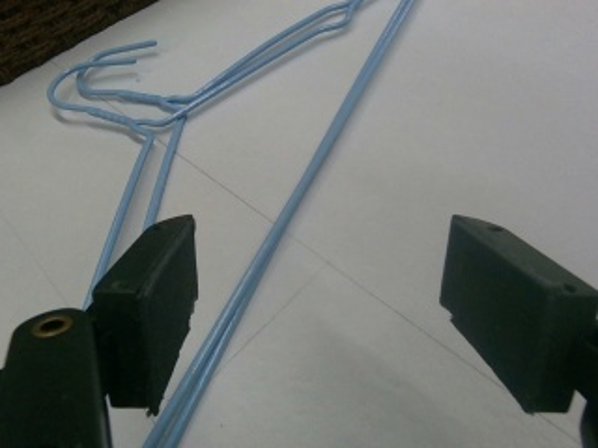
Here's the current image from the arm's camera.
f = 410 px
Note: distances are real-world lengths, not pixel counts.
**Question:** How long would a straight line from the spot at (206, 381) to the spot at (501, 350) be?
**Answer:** ~109mm

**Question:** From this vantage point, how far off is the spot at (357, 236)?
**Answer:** ~184mm

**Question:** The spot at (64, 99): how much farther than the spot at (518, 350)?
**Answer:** ~203mm

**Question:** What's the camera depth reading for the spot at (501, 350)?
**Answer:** ~80mm

